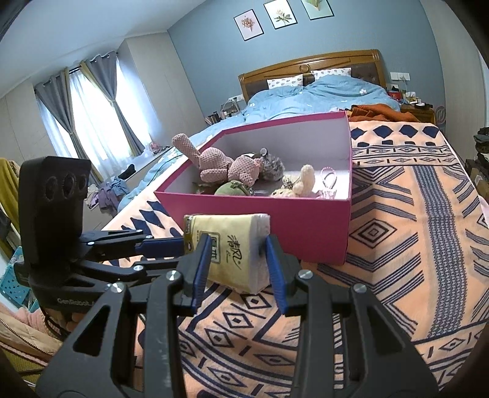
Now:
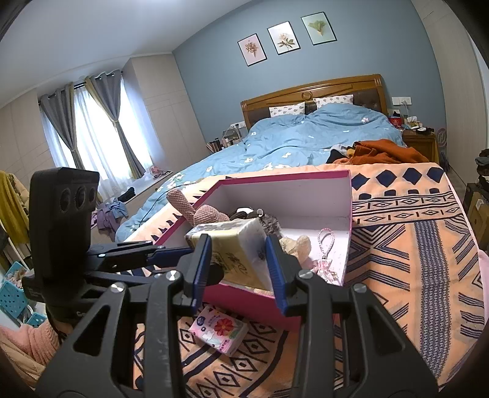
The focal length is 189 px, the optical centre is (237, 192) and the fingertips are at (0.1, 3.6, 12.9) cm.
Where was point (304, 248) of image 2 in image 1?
[309, 177]
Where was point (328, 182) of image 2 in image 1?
[326, 123]
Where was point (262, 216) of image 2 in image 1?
[265, 155]
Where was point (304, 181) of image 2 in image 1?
[304, 123]
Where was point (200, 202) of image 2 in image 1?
[204, 148]
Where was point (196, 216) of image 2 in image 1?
[201, 156]
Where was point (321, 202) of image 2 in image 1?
[321, 144]
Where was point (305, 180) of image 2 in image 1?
[305, 122]
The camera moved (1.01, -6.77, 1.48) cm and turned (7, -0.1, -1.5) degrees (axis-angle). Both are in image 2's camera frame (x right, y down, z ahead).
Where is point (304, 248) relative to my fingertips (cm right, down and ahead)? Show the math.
Same point in image 1: (309, 177)
Lens distortion: too large to triangulate
Estimated depth ≈ 24.9 cm
Right of the camera ≈ 9.7 cm
Down from the camera ≈ 8.0 cm
From the fingertips = (right, down, depth) - fingertips = (9.7, 8.0, 24.9) - (0.1, 3.6, 12.9) = (9.6, 4.4, 12.0) cm
Between the fingers? no
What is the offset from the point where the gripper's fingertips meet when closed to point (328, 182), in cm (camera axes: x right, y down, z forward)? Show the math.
Same point in image 1: (326, 123)
Lens distortion: too large to triangulate
Estimated depth ≈ 30.3 cm
Right of the camera ≈ 15.9 cm
Down from the camera ≈ -1.7 cm
From the fingertips = (right, down, depth) - fingertips = (15.9, -1.7, 30.3) - (0.1, 3.6, 12.9) = (15.8, -5.3, 17.4) cm
Between the fingers? no
